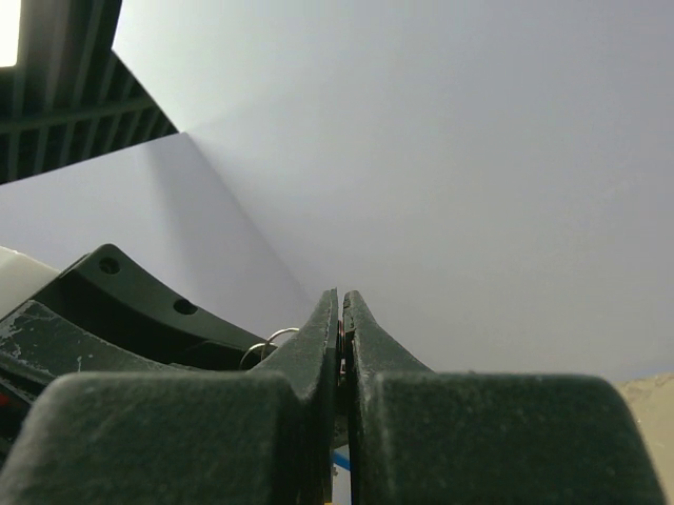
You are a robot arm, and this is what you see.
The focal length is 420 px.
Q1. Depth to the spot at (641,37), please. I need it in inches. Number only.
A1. 19

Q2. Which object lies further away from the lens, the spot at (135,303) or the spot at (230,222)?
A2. spot at (230,222)

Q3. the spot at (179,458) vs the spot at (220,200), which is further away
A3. spot at (220,200)

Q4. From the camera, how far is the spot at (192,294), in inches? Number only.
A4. 34

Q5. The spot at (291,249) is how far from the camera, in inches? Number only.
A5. 40

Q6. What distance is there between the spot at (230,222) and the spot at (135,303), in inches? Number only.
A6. 34

